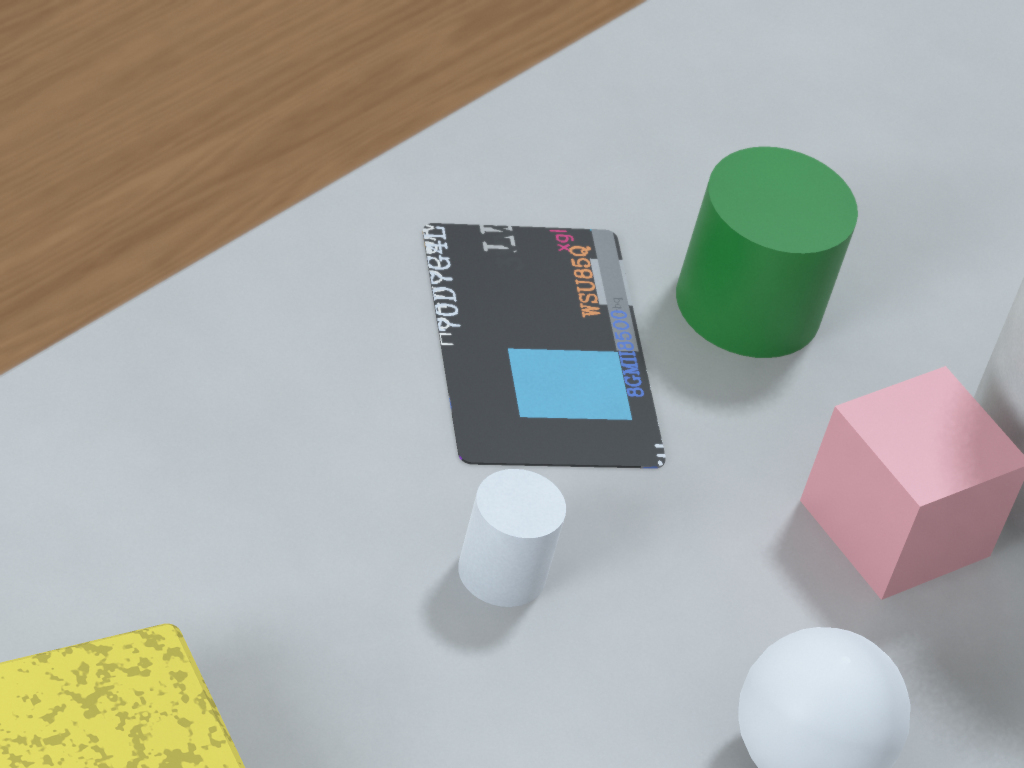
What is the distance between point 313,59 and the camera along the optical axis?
227.3cm

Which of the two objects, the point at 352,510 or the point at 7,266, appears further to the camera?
the point at 7,266

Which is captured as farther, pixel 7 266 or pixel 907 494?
pixel 7 266

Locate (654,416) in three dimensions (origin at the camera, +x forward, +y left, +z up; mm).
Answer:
(830, -37, -8)

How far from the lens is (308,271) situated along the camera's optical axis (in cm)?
84.4

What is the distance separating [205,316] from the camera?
0.83m

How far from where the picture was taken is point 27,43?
2.23 metres

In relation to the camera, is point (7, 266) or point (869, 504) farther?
point (7, 266)

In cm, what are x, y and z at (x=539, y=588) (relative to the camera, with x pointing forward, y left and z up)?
(77.9, -0.7, -5.0)

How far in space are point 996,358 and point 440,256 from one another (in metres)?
0.15

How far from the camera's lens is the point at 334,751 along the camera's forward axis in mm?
739

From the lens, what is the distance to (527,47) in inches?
91.53

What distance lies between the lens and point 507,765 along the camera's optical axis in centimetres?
74.5

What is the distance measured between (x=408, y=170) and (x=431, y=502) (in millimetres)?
120

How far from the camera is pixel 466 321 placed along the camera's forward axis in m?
0.84

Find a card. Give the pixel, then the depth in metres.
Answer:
(541, 347), 0.840 metres

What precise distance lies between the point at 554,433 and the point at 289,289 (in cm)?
8.1

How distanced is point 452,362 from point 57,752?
0.591 feet
